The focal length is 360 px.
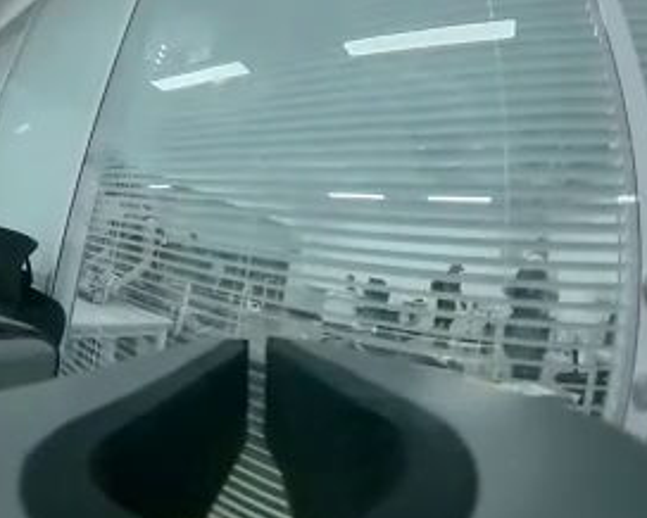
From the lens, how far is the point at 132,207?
682 mm

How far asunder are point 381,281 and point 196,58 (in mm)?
591

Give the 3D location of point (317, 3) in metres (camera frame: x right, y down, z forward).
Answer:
(0.004, -0.457, 0.543)

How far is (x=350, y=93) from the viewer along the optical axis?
0.513m

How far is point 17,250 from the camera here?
2.196 ft

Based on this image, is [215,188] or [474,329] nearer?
[474,329]

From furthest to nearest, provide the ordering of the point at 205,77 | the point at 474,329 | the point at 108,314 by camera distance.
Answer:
the point at 108,314, the point at 205,77, the point at 474,329

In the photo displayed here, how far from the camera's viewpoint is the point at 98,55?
2.662 feet

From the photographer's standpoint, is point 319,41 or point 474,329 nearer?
point 474,329

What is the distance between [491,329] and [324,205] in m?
0.271

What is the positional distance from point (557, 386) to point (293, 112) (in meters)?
0.524

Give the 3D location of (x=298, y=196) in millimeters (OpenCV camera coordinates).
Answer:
(-37, -94, 538)

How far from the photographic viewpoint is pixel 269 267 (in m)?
0.551

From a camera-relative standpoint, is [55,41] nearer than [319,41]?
No

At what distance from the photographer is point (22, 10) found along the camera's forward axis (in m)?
1.308

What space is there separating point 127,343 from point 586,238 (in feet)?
2.520

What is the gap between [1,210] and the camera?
0.945 meters

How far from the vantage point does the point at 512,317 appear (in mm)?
422

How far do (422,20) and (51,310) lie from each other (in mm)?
942

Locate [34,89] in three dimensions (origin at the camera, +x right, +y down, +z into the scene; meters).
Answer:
(-1.106, -0.604, 0.988)

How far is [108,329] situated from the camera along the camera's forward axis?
0.690 m

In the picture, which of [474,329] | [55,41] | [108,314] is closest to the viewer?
[474,329]

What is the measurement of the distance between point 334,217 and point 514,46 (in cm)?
35.2
